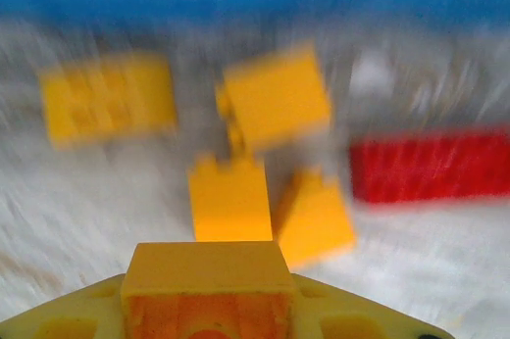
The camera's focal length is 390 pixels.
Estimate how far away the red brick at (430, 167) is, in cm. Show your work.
Physical size ≈ 3.0 cm
Opposite edges: (428, 133), (433, 201)
Size in pixels = √((433 − 428)² + (201 − 133)²) = 68 px
Distance = focal length × physical size ÷ size in pixels = 390 × 3.0 ÷ 68 = 17.2 cm
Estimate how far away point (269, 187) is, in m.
0.19
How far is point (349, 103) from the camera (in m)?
0.19
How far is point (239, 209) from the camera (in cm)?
15.7
